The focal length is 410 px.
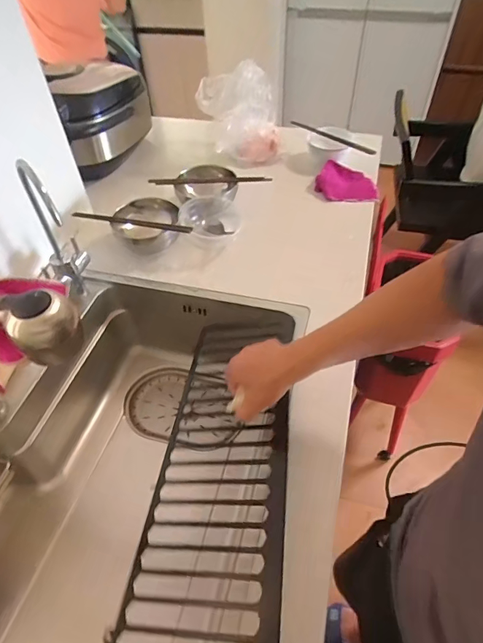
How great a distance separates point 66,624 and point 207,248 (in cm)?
68.3

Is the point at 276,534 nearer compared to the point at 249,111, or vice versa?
the point at 276,534

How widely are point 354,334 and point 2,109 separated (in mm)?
770

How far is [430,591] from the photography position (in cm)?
36.0

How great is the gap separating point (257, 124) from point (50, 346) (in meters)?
0.806

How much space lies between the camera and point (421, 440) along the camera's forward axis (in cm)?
135.4

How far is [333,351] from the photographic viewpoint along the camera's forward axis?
18.37 inches

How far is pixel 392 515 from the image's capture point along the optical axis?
61.9 cm

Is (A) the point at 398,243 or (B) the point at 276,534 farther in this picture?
(A) the point at 398,243

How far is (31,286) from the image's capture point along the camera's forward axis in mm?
381

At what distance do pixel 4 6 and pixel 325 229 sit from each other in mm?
670

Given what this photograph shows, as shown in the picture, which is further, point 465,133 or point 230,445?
point 465,133

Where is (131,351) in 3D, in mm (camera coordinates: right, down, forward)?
(-229, 62, 860)

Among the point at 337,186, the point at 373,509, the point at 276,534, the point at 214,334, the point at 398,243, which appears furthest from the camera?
the point at 398,243

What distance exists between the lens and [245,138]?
0.986m

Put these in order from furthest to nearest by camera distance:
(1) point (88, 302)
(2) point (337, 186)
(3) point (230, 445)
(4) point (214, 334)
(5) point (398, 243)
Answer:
1. (5) point (398, 243)
2. (2) point (337, 186)
3. (1) point (88, 302)
4. (4) point (214, 334)
5. (3) point (230, 445)

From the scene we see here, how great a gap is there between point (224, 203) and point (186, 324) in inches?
10.46

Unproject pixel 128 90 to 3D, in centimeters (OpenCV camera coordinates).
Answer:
(-28.5, -58.0, 103.5)

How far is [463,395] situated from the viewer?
4.234 ft

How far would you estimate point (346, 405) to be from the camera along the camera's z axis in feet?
1.895

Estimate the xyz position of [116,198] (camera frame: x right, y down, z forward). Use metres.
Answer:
(-0.316, -0.310, 1.040)

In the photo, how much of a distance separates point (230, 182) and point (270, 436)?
55.0 cm

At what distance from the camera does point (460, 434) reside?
1.323 meters
